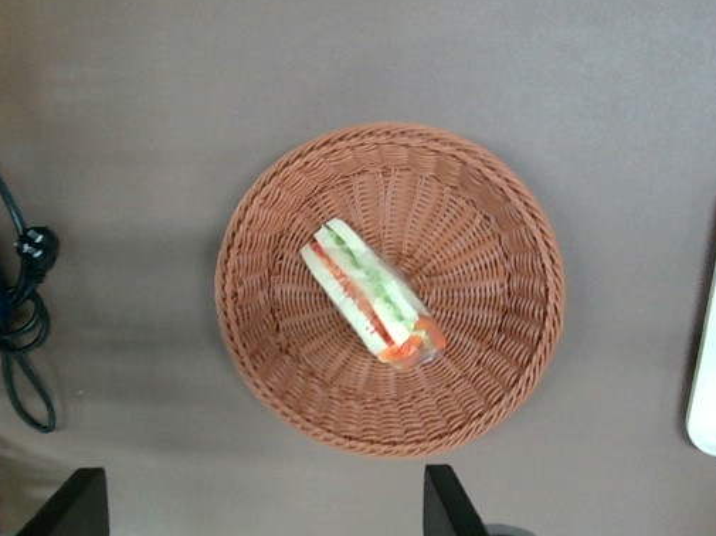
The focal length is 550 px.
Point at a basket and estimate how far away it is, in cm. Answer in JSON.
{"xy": [428, 197], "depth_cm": 47.9}
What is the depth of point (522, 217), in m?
0.435
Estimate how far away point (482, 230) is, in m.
0.480
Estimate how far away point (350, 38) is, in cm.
46.1
